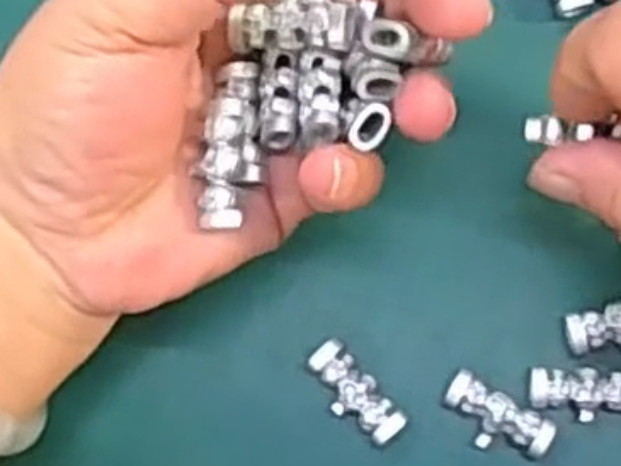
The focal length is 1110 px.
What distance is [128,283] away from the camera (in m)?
0.253

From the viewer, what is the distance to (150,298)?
25.8 centimetres

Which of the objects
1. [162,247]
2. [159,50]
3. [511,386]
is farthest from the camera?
[511,386]

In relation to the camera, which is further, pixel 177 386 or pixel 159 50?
pixel 177 386

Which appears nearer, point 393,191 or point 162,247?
point 162,247

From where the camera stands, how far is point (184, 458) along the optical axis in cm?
30.1

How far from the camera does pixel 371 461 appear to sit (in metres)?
0.299

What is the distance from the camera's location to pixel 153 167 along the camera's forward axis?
0.244 m

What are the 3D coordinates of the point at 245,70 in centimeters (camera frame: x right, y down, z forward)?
(-1.5, -3.9, 26.6)

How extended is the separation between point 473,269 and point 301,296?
0.155 feet

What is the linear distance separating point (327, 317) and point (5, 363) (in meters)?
0.086

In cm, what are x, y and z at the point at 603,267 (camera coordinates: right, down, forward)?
(7.9, 1.0, 29.8)

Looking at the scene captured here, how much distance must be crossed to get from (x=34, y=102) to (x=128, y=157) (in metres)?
0.022

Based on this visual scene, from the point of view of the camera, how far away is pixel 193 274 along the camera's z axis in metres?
0.261

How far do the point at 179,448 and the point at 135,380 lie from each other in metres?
0.021

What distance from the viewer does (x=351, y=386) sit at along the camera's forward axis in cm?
29.4

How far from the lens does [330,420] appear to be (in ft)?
0.982

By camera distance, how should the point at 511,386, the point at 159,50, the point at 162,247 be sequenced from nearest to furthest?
the point at 159,50 < the point at 162,247 < the point at 511,386

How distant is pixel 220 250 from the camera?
262 mm

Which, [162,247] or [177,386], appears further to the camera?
[177,386]

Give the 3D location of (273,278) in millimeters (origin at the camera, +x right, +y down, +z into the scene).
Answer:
(-10, 12, 304)

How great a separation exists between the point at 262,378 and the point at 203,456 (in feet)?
0.083

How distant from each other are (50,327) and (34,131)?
50mm
